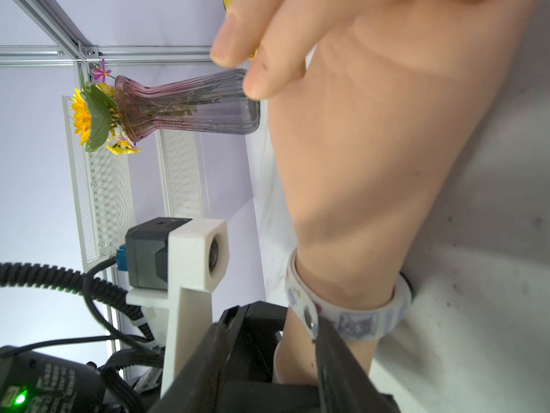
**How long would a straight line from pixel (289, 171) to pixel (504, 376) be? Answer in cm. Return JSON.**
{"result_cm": 9.6}

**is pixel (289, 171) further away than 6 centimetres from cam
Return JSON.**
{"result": true}

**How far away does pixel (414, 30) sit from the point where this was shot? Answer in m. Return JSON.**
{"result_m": 0.054}

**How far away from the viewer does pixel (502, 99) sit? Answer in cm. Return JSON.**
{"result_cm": 6.7}

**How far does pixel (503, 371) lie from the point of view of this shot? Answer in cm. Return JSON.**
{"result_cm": 8.0}

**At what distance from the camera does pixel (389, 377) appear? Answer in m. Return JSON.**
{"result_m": 0.139}

